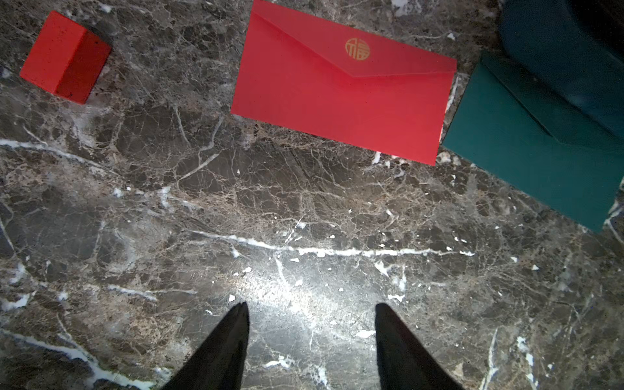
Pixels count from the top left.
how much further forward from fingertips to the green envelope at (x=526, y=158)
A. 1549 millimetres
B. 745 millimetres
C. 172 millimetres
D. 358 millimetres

C

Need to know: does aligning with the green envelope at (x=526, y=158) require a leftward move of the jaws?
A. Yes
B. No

B

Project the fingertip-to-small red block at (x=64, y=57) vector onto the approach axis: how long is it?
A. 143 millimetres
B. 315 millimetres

A

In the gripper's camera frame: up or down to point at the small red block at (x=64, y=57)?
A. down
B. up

B

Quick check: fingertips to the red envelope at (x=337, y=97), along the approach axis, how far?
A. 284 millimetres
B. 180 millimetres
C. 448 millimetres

B

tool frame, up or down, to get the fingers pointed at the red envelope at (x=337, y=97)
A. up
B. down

A

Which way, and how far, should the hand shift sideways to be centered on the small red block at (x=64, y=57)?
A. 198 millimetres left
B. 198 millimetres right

A

